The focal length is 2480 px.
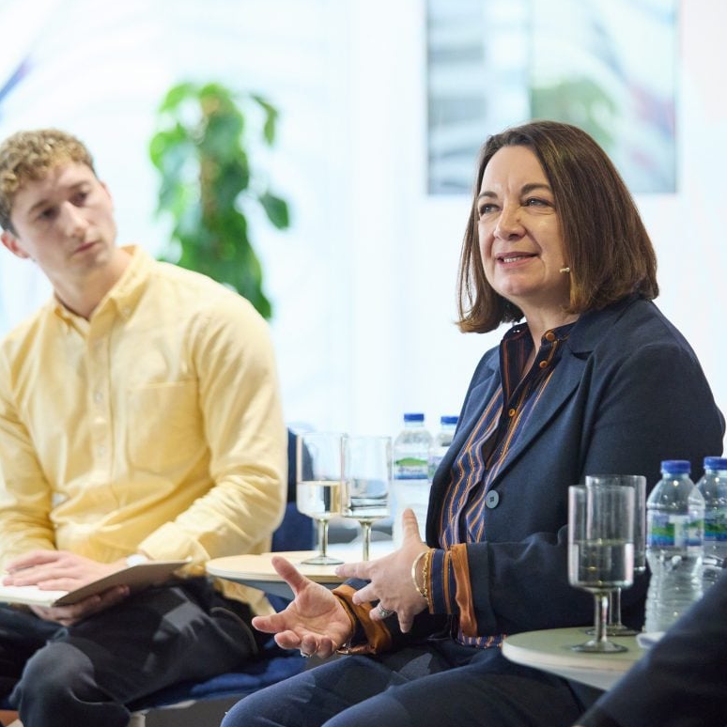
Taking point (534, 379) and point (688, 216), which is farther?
point (688, 216)

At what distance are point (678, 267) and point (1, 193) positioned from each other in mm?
4655

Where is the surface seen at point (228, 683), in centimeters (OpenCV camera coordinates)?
(-29, 68, 530)

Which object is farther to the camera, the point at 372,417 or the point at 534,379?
the point at 372,417

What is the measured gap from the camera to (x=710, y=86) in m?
10.1

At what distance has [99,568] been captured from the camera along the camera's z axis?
17.4 ft

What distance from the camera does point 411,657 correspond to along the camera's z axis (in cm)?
422

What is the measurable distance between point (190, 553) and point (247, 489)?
0.23 meters

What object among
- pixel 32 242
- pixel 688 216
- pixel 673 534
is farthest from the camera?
pixel 688 216

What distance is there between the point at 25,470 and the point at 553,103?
478cm

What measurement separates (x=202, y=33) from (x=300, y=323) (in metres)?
1.38

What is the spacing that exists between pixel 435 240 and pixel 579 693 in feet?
23.3

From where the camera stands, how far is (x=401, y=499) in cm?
582

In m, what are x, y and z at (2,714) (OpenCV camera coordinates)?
(-1.15, 1.12, 7.87)

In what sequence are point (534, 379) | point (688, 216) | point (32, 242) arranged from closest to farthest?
1. point (534, 379)
2. point (32, 242)
3. point (688, 216)

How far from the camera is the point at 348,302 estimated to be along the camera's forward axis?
1111cm

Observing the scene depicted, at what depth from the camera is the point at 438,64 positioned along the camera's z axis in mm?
10636

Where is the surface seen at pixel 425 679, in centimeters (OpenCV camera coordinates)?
(10, 48, 380)

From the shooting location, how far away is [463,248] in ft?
15.9

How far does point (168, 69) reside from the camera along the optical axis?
36.4 ft

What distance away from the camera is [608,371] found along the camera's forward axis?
3.79 meters

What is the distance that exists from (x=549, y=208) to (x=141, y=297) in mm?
2123
